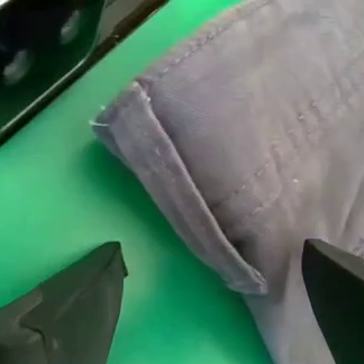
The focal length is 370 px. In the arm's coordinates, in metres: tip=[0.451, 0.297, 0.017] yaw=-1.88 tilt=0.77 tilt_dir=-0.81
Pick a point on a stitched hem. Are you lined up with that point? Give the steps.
Stitched hem: pixel (200, 213)
Where the gripper would land if lowered straight down: (210, 264)
Offset right in the picture: about -0.013 m
Offset up in the picture: about 0.010 m
Picture right, in the arm's axes = (cos(yaw), sin(yaw)) = (cos(-1.88), sin(-1.88)) = (-0.304, -0.953)
Picture up, in the arm's axes = (-sin(yaw), cos(yaw)) = (0.953, -0.304)
Move = offset right * picture right + offset up * picture up = -0.013 * (-0.304, -0.953) + 0.010 * (0.953, -0.304) = (0.013, 0.009) m
New position = tip + move = (0.451, 0.297) + (0.013, 0.009) = (0.464, 0.306) m
Distance to move = sqrt(0.013^2 + 0.009^2) = 0.016 m
Lined up (within 0.02 m)? 0.016 < 0.02, so yes
